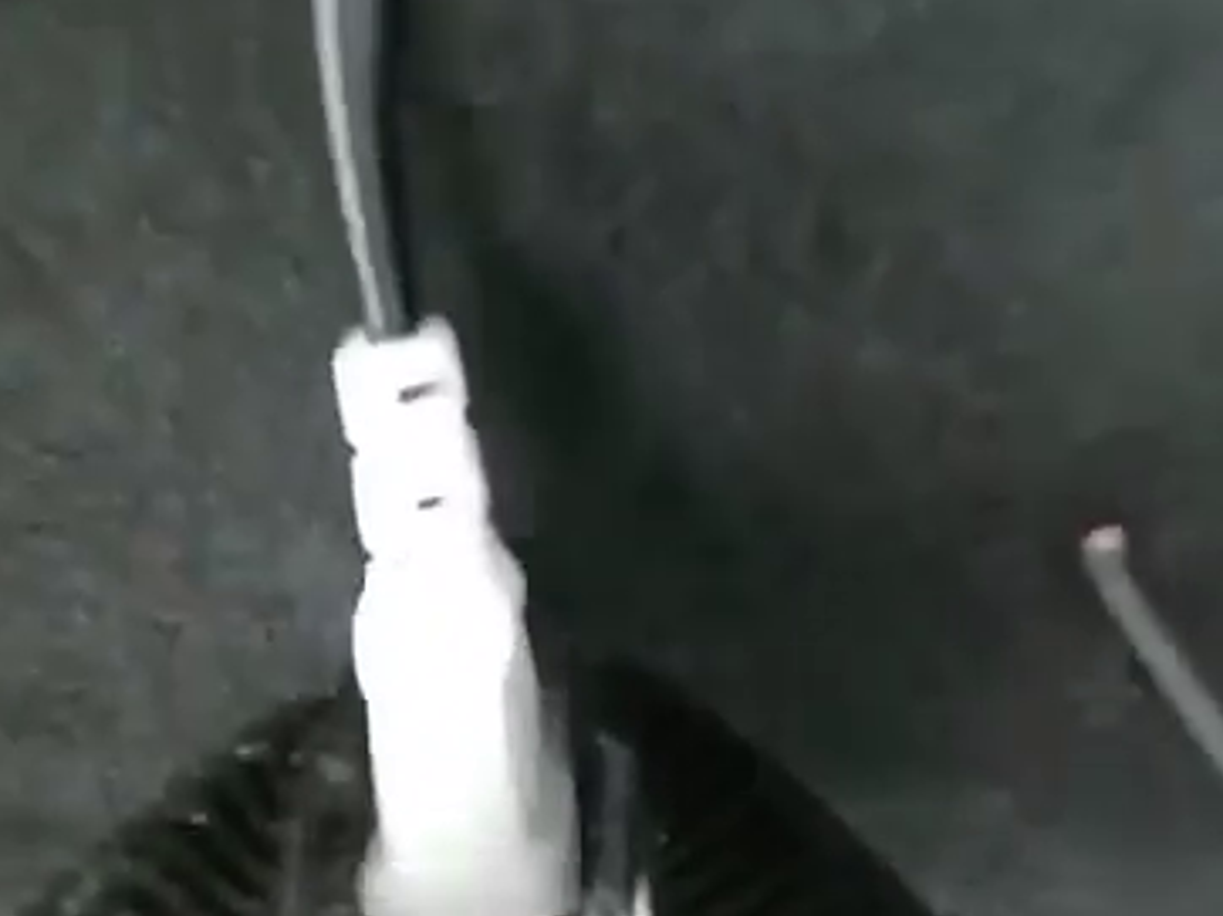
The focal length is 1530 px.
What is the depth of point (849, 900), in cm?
10.2
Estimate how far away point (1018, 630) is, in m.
0.122
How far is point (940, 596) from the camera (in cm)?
12.0
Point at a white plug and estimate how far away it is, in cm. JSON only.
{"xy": [471, 850], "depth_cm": 11.5}
